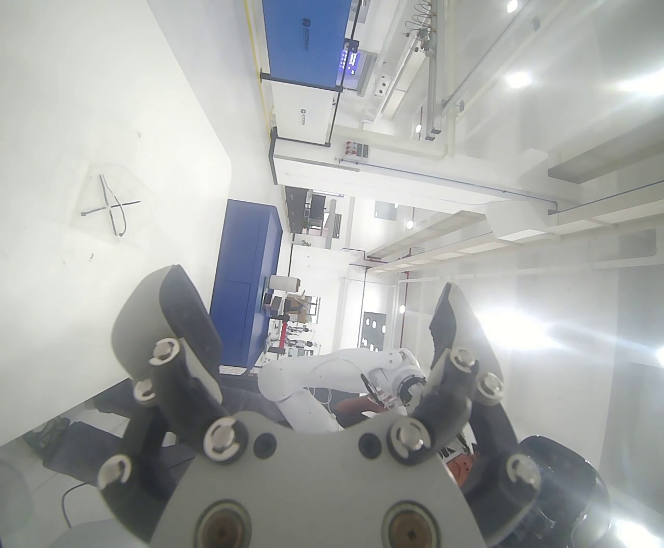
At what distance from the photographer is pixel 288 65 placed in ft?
10.207

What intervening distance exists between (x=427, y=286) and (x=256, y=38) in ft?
22.620

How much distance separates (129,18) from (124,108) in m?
0.121

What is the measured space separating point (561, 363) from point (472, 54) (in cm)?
548.6

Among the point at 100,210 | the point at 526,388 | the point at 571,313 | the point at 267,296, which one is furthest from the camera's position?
the point at 526,388

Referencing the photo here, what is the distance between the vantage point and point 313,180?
5019 millimetres

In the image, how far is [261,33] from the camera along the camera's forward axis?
9.106ft

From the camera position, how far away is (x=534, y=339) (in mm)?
4630

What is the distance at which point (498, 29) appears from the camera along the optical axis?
326.0 centimetres

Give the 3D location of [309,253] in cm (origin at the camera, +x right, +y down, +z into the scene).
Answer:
(-40.4, -62.3, 764.2)

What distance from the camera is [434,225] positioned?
254.11 inches

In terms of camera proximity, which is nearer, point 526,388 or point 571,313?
point 571,313

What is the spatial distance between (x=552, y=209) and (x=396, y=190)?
9.768ft

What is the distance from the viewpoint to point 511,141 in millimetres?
4293

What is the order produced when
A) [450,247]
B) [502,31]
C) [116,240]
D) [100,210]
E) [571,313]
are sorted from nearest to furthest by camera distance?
[100,210]
[116,240]
[502,31]
[571,313]
[450,247]

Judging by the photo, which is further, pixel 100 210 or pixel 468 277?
pixel 468 277

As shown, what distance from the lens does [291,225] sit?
714.7 cm

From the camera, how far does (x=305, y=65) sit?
3086 mm

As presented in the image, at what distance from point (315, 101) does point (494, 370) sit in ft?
14.608

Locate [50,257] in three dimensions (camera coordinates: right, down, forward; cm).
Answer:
(-31.4, -1.9, 26.5)

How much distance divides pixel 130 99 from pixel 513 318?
6.567m

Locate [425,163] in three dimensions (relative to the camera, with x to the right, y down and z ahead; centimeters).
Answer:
(190.0, -204.2, 455.4)

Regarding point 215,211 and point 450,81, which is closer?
point 215,211
